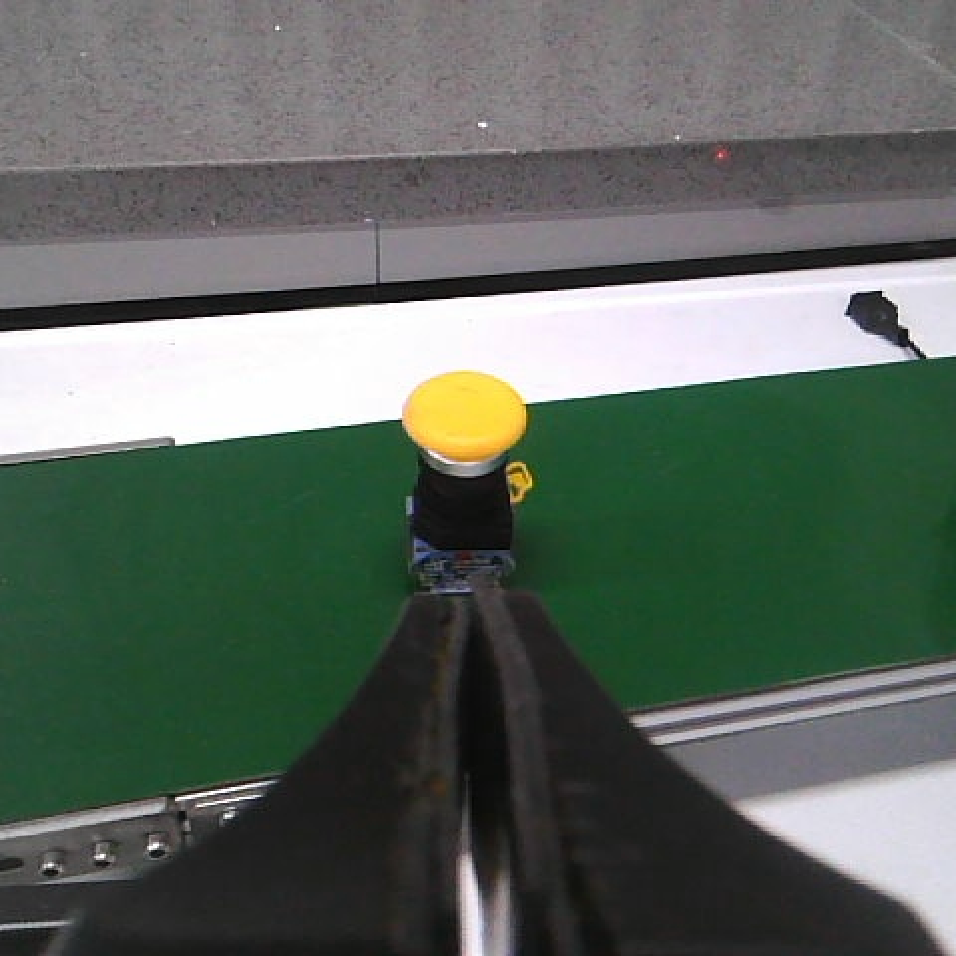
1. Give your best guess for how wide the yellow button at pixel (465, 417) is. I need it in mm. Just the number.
38
